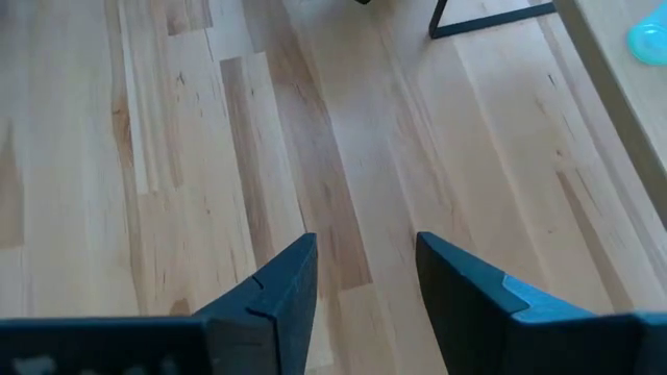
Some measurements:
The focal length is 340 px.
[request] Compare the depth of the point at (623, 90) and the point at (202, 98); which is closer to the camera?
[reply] point at (623, 90)
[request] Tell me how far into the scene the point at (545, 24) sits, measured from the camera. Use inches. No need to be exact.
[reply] 13
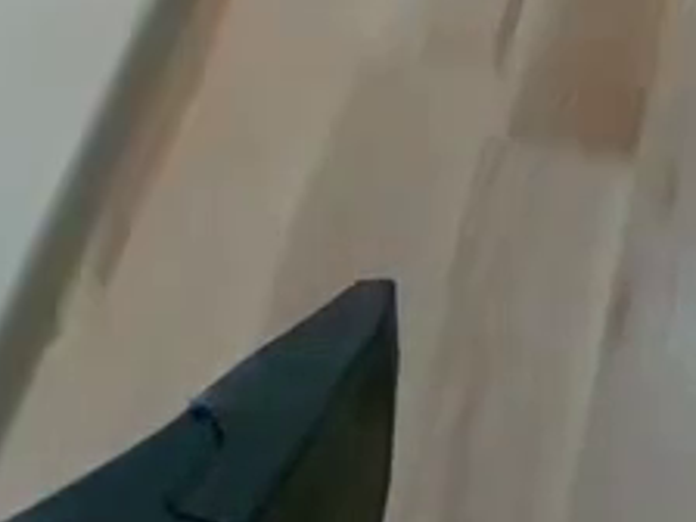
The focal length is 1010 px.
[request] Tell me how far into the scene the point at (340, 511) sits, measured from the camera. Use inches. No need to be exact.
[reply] 3
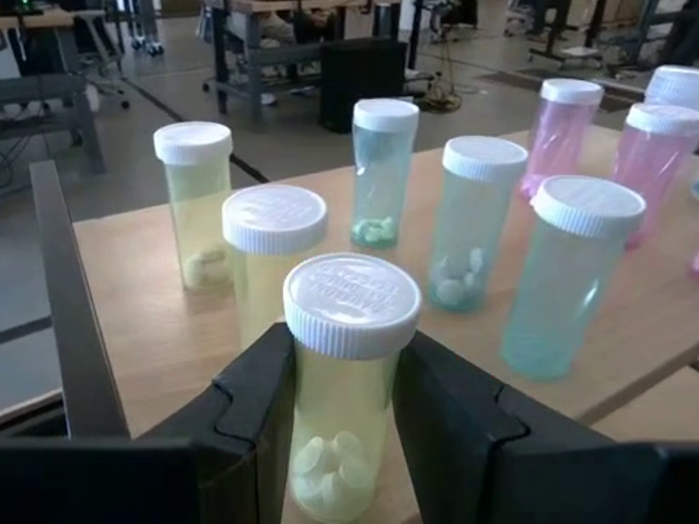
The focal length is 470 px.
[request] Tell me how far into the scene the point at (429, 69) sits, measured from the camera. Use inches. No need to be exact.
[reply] 172
